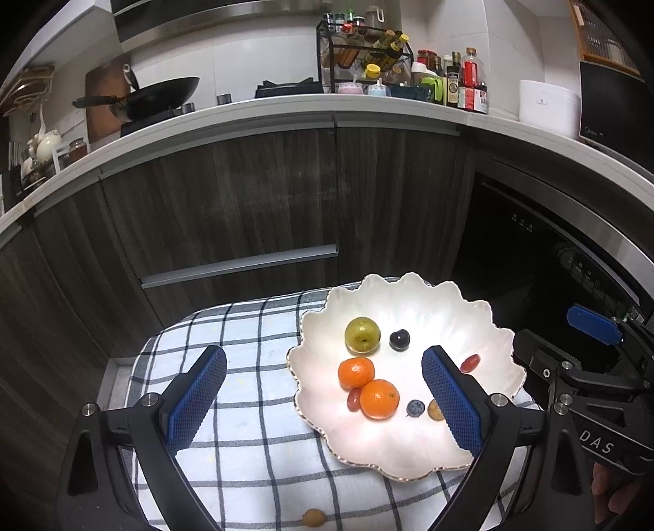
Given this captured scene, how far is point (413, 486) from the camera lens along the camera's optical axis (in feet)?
0.619

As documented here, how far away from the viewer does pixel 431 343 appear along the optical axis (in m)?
0.336

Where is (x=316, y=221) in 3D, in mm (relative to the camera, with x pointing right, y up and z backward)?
(-20, 144, -623)

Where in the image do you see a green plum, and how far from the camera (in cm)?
(362, 334), 31.2 cm

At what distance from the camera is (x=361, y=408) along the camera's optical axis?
0.253 m

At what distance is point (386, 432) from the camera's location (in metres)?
0.240

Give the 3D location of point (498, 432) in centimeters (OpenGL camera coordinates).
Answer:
(5.2, -4.6, -5.1)

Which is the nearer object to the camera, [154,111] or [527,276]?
[527,276]

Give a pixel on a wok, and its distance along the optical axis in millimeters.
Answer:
[164, 96], 479 millimeters

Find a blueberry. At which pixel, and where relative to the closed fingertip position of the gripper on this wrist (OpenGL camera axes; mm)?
(415, 407), offset (105, -113, -118)

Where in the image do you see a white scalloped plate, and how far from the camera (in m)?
(450, 311), 0.337 m

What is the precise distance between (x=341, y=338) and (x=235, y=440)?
0.648ft

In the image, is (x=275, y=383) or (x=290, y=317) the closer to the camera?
(x=275, y=383)

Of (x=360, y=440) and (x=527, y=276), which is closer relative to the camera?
(x=360, y=440)

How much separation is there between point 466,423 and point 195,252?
663mm

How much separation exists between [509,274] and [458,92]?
0.588 metres

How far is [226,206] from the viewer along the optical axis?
54.4 centimetres

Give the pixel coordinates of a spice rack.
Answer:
[364,53]

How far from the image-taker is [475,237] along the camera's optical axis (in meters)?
0.635

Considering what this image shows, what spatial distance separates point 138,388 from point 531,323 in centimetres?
82.9

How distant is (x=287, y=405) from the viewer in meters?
0.282

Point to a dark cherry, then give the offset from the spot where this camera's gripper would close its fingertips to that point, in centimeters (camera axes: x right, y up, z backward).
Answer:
[399,339], offset (10.4, -4.8, -19.4)

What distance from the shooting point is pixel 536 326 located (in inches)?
17.80
